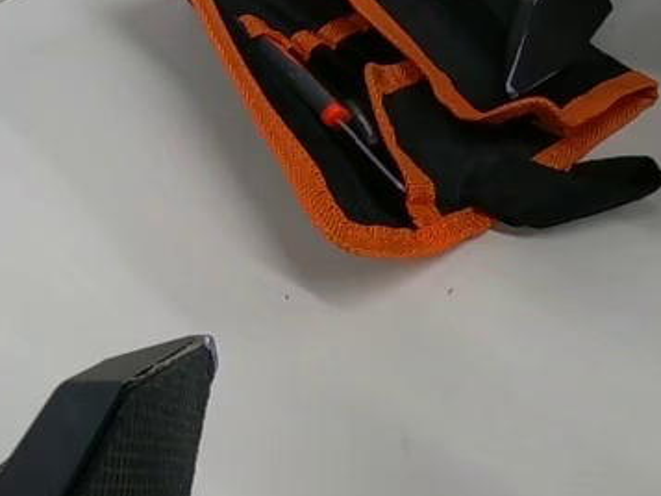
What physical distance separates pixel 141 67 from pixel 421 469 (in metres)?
0.166

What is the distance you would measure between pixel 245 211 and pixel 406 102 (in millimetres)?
61

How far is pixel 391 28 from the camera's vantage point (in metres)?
0.242

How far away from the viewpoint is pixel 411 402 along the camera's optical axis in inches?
6.62

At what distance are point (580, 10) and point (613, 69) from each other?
23 millimetres

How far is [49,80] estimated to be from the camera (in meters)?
0.253

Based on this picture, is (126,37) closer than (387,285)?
No

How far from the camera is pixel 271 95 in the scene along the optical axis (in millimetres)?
222

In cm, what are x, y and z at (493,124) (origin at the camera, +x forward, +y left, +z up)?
(22.3, -5.0, 3.8)

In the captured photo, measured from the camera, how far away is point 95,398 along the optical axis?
0.074m

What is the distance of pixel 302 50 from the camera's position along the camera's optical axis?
0.247m

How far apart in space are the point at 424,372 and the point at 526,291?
0.117ft

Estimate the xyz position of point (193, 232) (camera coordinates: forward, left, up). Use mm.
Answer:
(205, 37, 4)

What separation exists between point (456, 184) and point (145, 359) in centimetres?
13.7

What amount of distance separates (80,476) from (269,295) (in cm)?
12.7

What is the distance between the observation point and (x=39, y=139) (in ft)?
0.771

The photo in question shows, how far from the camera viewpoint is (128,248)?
204 millimetres

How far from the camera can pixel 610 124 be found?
0.224 metres

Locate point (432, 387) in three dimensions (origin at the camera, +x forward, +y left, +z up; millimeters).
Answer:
(170, -24, -33)

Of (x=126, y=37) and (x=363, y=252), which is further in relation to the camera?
(x=126, y=37)

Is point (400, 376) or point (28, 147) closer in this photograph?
point (400, 376)
